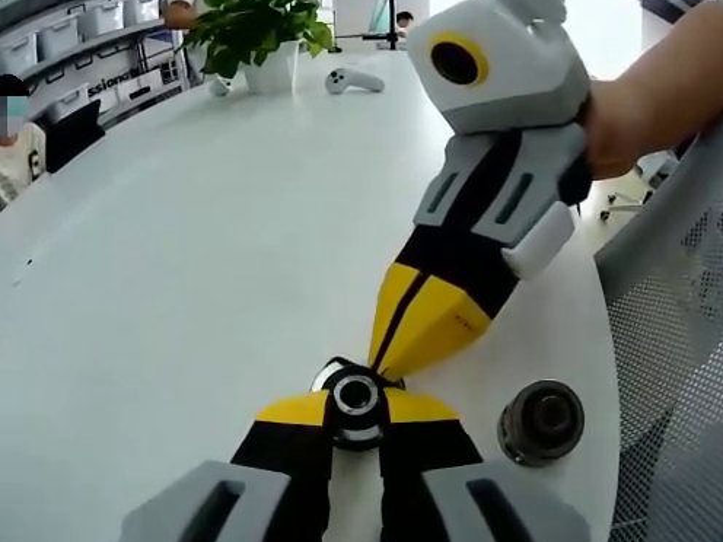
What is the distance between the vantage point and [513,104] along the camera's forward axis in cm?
10.4

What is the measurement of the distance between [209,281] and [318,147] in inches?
9.18

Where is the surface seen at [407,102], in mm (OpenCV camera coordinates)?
(86, -316, 516)

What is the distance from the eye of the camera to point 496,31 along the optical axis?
82 mm

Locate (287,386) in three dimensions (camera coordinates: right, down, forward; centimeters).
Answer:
(-3.8, 6.0, 14.8)

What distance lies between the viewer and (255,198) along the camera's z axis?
0.28 m

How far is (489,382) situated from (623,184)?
3076mm

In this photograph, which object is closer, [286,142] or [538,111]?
[538,111]

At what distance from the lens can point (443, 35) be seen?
0.10 metres

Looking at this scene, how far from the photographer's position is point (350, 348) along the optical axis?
0.16 metres

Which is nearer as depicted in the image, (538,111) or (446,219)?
(538,111)

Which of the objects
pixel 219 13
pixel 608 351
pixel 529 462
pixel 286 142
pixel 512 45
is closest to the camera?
pixel 512 45

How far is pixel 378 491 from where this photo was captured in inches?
4.35

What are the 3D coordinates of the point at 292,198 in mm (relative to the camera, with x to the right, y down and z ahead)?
(-64, -66, 274)

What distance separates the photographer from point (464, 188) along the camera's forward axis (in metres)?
0.14

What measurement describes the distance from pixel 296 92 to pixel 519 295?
2.179 ft

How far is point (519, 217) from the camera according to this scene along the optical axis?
100 millimetres

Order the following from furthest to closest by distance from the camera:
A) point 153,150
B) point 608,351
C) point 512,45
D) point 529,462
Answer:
point 153,150, point 608,351, point 529,462, point 512,45

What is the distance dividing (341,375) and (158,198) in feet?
1.01

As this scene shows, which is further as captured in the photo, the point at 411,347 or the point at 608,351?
the point at 608,351

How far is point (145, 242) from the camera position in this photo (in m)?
0.24

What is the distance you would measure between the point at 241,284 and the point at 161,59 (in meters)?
2.90

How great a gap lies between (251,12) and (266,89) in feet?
0.70
